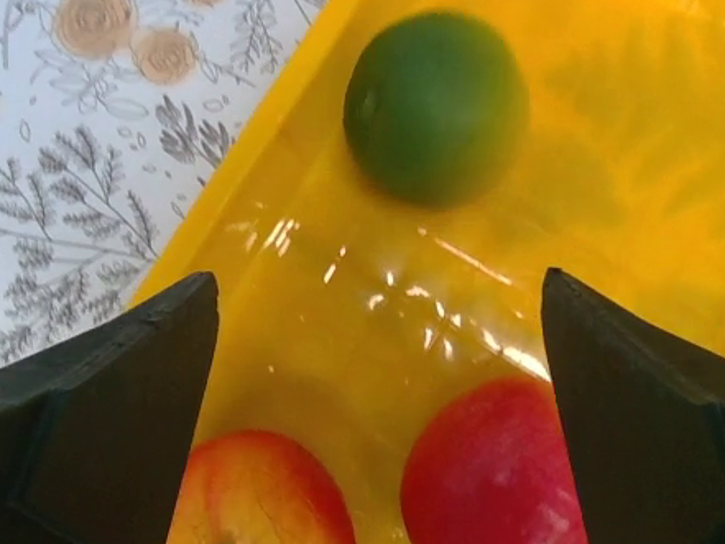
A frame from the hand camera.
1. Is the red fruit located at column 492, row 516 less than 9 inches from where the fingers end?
Yes.
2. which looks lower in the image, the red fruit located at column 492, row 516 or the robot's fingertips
The red fruit located at column 492, row 516.
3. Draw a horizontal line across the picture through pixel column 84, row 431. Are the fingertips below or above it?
Above.
